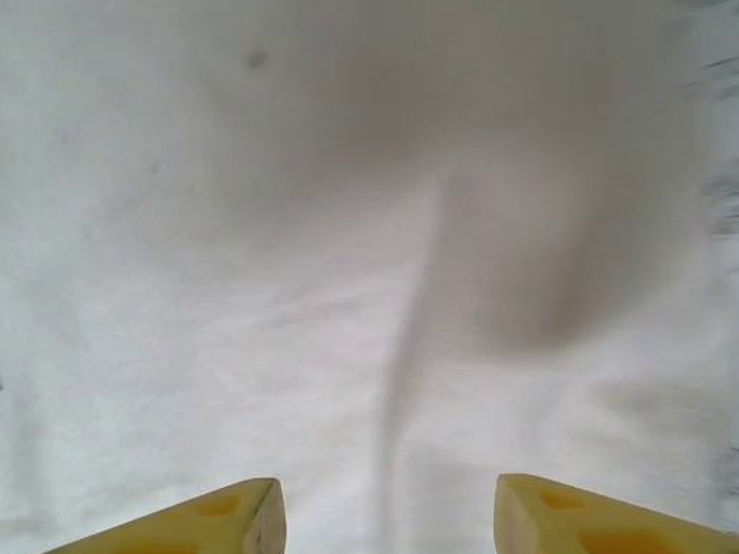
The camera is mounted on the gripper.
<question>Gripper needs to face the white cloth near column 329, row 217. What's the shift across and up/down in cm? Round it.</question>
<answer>1 centimetre to the left, 3 centimetres up</answer>
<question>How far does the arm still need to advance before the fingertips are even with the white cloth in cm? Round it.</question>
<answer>5 centimetres</answer>
